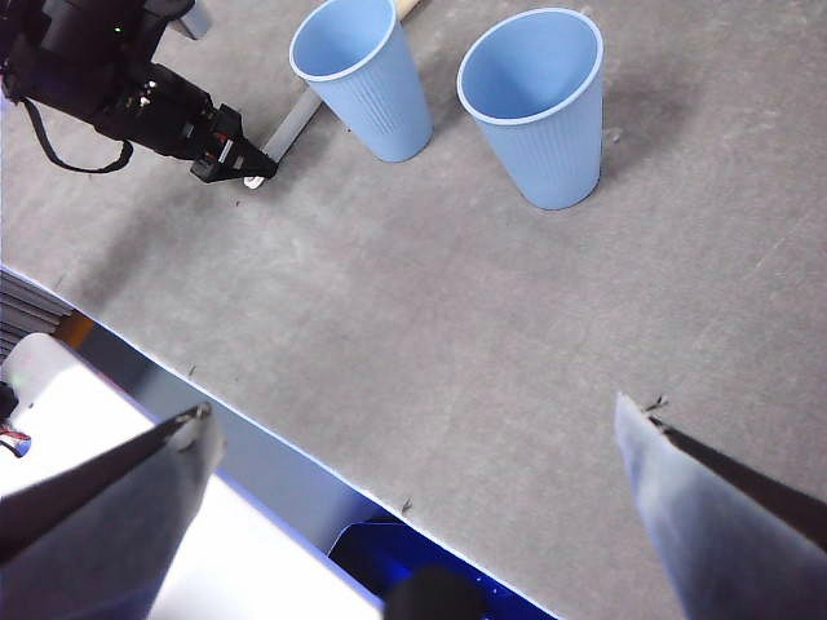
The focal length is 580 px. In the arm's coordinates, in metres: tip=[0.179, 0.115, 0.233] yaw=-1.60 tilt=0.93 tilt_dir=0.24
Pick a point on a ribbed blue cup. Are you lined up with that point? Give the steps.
Ribbed blue cup: at (349, 48)
Spot straight below the gripper: (555, 547)
Gap right in the picture ≈ -0.108 m
Gap up in the picture ≈ 0.345 m
Picture right, in the arm's axes = (cos(yaw), sin(yaw)) = (cos(-1.60), sin(-1.60)) = (-0.029, -1.000)
Picture up, in the arm's axes = (-sin(yaw), cos(yaw)) = (1.000, -0.029)
Move = gap right · picture right + gap up · picture up = -0.108 · (-0.029, -1.000) + 0.345 · (1.000, -0.029) = (0.348, 0.098) m
Goal = tip + move = (0.179, 0.115) + (0.348, 0.098) = (0.527, 0.213) m
Distance to move = √(0.348² + 0.098²) = 0.362 m
Lined up (within 0.02 m)? 0.362 ≥ 0.02, so no
